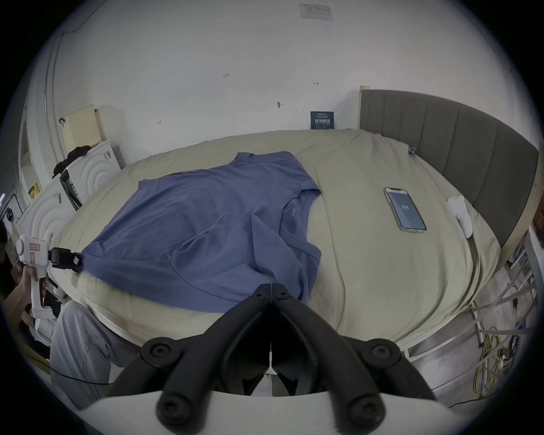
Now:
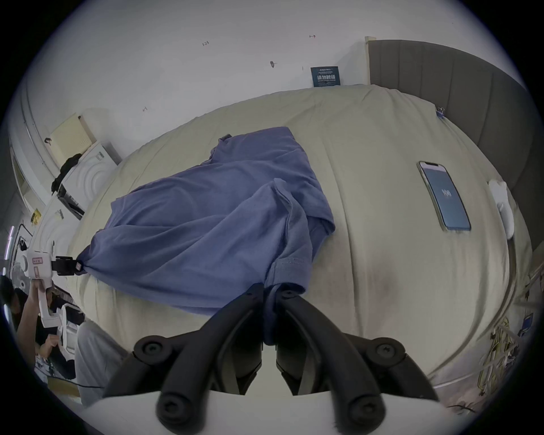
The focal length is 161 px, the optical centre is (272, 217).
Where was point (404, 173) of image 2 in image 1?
[372, 195]
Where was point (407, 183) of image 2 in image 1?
[373, 201]
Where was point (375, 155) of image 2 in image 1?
[352, 183]
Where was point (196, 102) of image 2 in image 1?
[207, 127]
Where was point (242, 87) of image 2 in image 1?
[250, 121]
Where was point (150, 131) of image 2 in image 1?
[159, 144]
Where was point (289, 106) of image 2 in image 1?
[291, 144]
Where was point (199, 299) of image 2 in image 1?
[224, 261]
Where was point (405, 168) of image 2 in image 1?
[373, 192]
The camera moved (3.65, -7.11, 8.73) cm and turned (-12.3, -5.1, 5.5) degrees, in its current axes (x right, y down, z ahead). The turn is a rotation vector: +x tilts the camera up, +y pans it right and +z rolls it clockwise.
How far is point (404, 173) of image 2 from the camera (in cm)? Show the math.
In image 1: (372, 195)
Lens distortion: too large to triangulate
Depth ≈ 20.1 cm
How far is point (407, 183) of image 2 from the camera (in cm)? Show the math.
In image 1: (373, 201)
Lens distortion: too large to triangulate
Depth ≈ 19.0 cm
